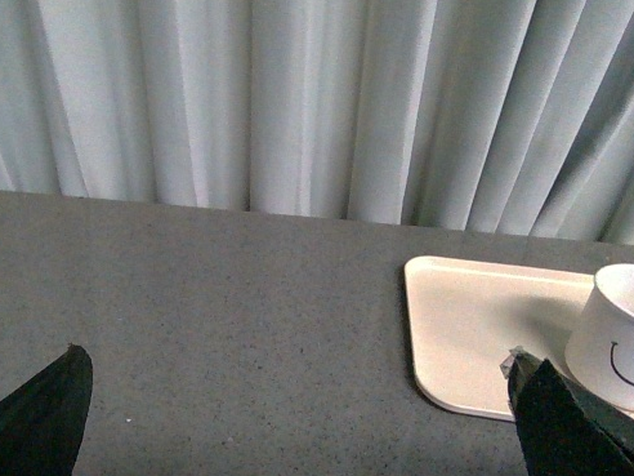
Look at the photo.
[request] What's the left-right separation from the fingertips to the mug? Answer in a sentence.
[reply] The lateral offset of the mug from the gripper fingertips is 25.5 centimetres right.
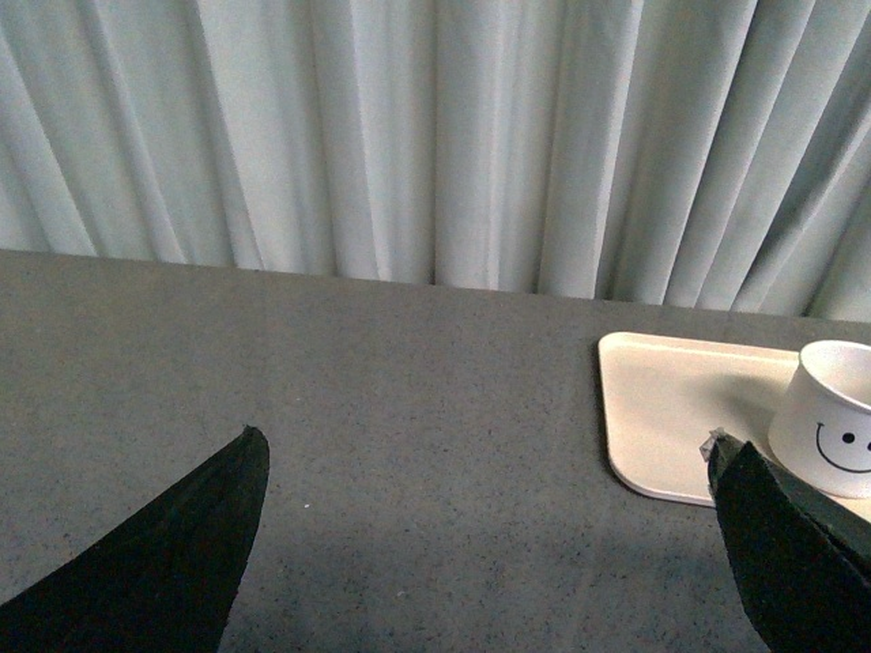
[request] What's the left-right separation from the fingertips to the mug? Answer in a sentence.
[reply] The lateral offset of the mug from the gripper fingertips is 25.5 centimetres right.
